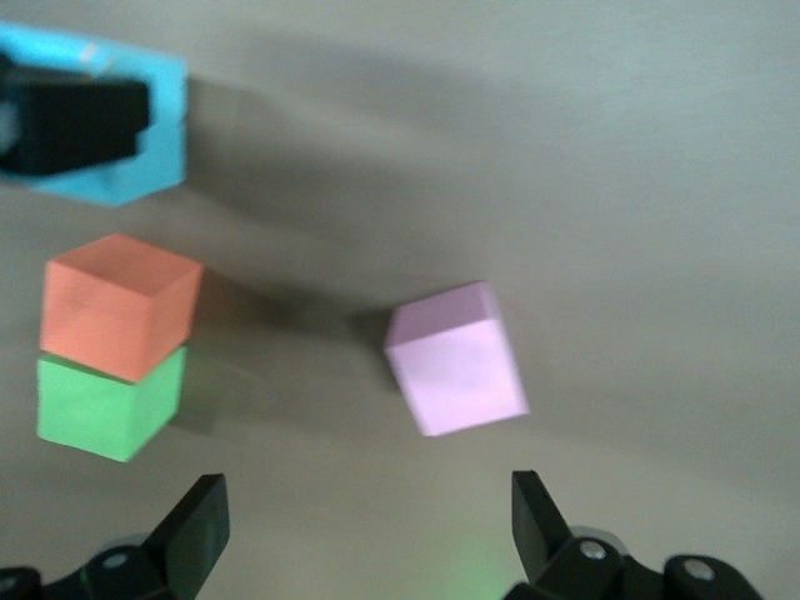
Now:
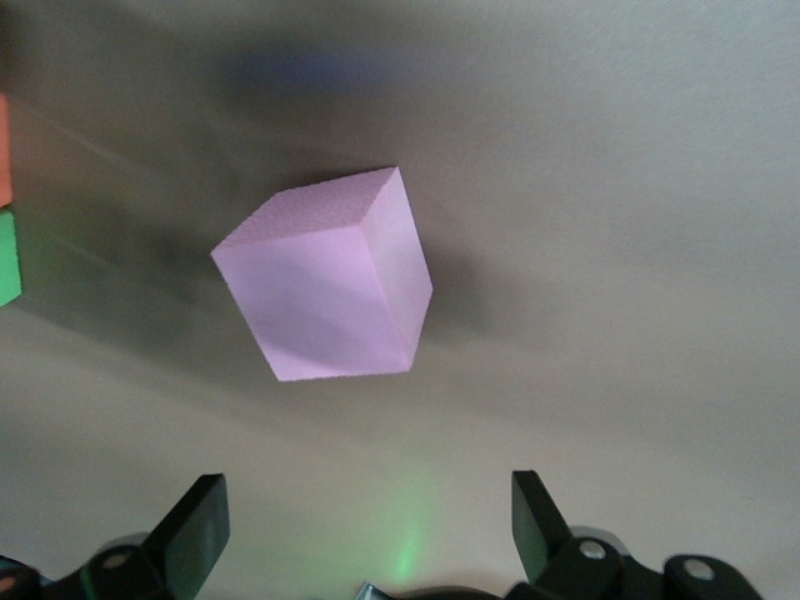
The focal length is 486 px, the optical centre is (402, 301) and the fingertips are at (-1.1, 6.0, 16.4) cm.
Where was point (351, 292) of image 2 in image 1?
[484, 363]
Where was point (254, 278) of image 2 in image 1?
[417, 362]
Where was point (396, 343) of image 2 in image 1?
[513, 395]
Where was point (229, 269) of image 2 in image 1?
[400, 358]
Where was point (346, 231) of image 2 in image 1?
[481, 324]
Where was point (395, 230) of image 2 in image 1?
[494, 321]
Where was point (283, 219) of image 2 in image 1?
[425, 322]
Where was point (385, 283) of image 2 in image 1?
[504, 355]
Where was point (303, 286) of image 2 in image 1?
[451, 364]
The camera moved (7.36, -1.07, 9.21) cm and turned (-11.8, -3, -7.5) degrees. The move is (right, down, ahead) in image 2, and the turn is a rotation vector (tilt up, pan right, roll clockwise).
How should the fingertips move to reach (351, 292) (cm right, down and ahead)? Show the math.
Same point in image 1: (484, 363)
Lens distortion: small
With the camera's turn undone = (484, 363) rotated by (11.8, 3, 7.5) degrees = (507, 275)
Parallax in x = 507 - 351 = 156 px
Pixels from centre = 507 - 402 = 105 px
Depth = (focal length × move right - pixels from centre × move ahead) / parallax = (486 × 7.36 - 105 × 9.21) / 156 = (3576.96 - 967.05) / 156 = 2609.91 / 156 = 16.7 cm
Right of the camera = (x - centre x) × depth / focal length = (351 - 402) × 16.7 / 486 = -1.8 cm
Down from the camera = (y - centre y) × depth / focal length = (292 - 301) × 16.7 / 486 = -0.3 cm
Offset = (right, down, depth) - fingertips = (-1.8, -0.3, 16.7) - (-1.1, 6.0, 16.4) = (-0.7, -6.3, 0.3) cm
Is that point where the fingertips would close? no
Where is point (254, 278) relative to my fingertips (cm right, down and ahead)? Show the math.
Same point in image 1: (417, 362)
Lens distortion: small
With the camera's turn undone = (417, 362) rotated by (11.8, 3, 7.5) degrees = (441, 265)
Parallax in x = 441 - 254 = 187 px
Pixels from centre = 441 - 402 = 39 px
Depth = (focal length × move right - pixels from centre × move ahead) / parallax = (486 × 7.36 - 39 × 9.21) / 187 = (3576.96 - 359.19) / 187 = 3217.77 / 187 = 17.2 cm
Right of the camera = (x - centre x) × depth / focal length = (254 - 402) × 17.2 / 486 = -5.2 cm
Down from the camera = (y - centre y) × depth / focal length = (278 - 301) × 17.2 / 486 = -0.8 cm
Offset = (right, down, depth) - fingertips = (-5.2, -0.8, 17.2) - (-1.1, 6.0, 16.4) = (-4.1, -6.8, 0.8) cm
Is that point where the fingertips would close? no
